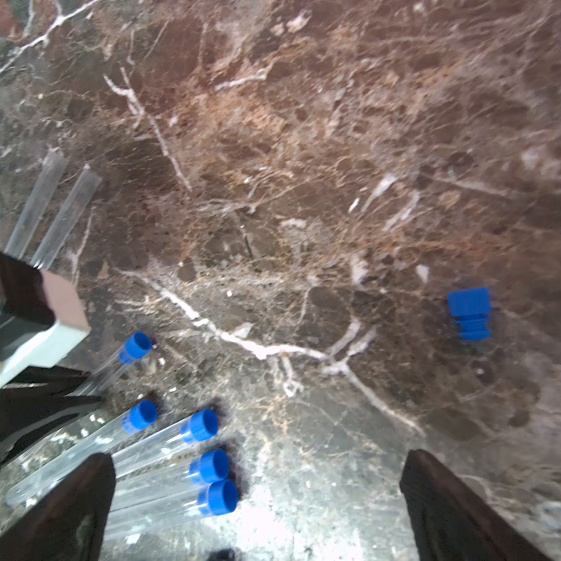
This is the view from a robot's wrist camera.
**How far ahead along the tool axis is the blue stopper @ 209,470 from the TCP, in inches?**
2.0 in ahead.

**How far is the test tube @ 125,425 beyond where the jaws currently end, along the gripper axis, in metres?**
Approximately 0.084 m.

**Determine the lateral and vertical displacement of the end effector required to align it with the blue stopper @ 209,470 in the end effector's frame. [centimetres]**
The alignment correction needed for the blue stopper @ 209,470 in the gripper's frame is 2.5 cm to the left and 7.4 cm down.

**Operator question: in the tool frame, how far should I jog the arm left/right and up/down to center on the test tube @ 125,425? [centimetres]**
Aligning the claw with the test tube @ 125,425 in the end effector's frame takes 8.6 cm to the left and 8.0 cm down.

